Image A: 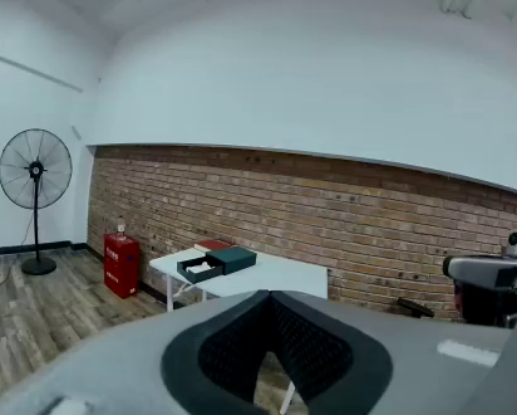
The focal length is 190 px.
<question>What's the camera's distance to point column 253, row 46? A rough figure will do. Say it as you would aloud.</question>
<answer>One hundred fifteen centimetres.</answer>
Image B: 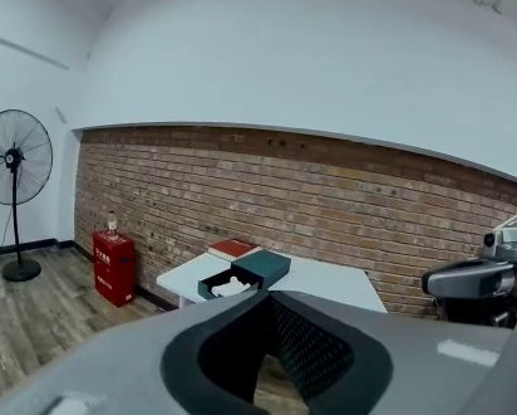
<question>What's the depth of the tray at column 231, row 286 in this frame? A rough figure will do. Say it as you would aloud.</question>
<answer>Sixty centimetres.</answer>
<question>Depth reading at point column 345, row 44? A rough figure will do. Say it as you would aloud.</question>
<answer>Seventy-six centimetres.</answer>
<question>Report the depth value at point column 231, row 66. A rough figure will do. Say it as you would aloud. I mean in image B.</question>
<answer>Ninety-six centimetres.</answer>
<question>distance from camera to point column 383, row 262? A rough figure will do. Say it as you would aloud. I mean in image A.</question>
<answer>One hundred one centimetres.</answer>
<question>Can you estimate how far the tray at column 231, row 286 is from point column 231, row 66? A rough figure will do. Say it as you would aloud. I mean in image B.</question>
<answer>One hundred fourteen centimetres.</answer>
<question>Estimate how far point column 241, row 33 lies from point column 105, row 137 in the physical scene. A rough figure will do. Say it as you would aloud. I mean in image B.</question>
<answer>One hundred sixty-one centimetres.</answer>
